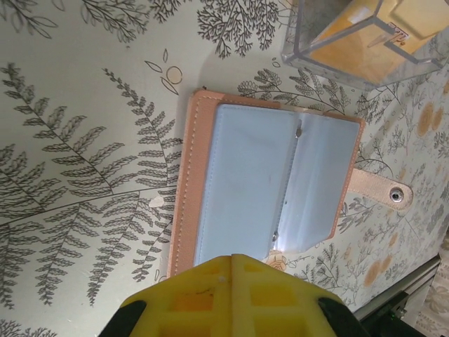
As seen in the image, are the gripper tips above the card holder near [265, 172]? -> No.
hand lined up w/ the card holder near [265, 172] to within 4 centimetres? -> Yes.
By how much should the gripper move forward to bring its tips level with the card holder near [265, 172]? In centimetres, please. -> 6.7 centimetres.
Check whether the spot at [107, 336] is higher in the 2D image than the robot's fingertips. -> No.
